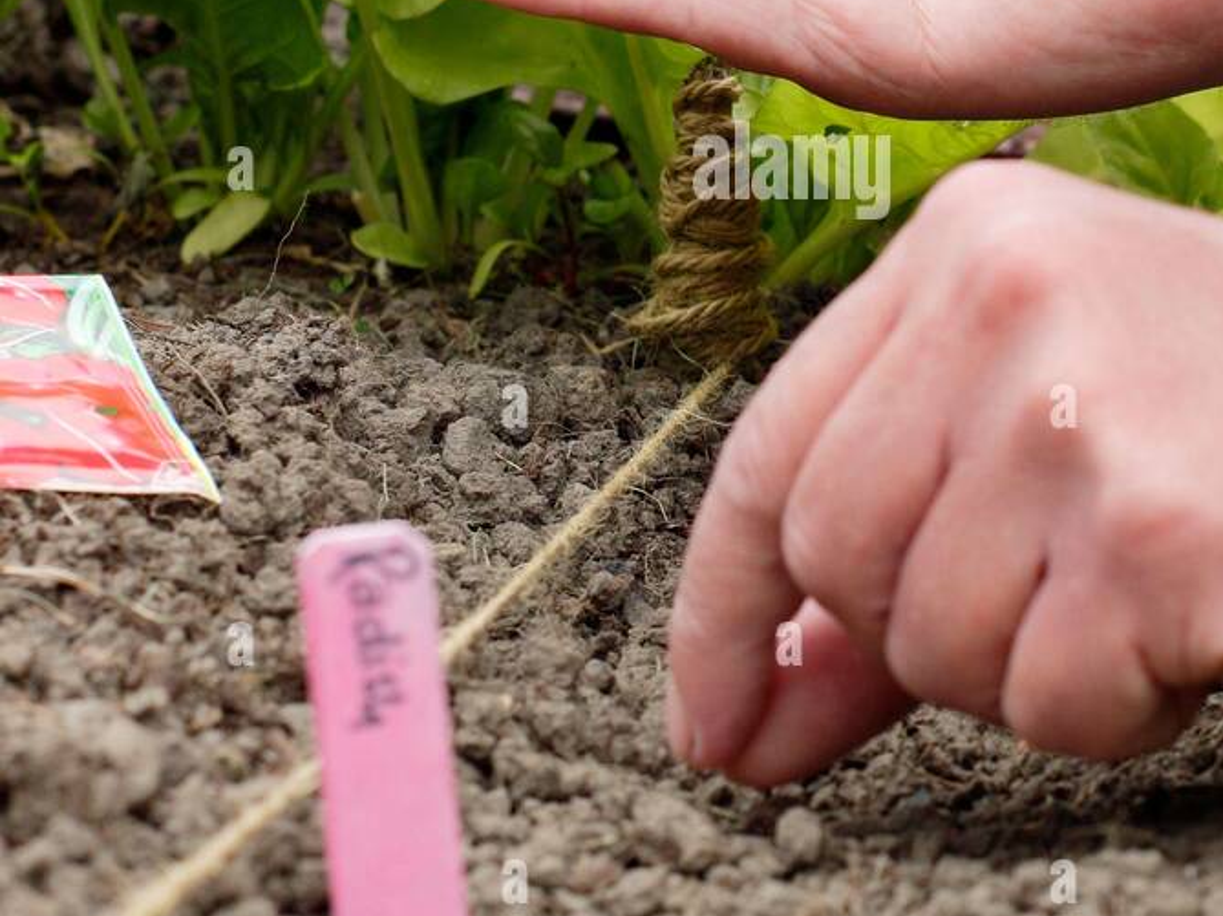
The nearer to the camera, of the pink plastic marker at (384,745) and the twine wrapped stake at (708,242), is the pink plastic marker.
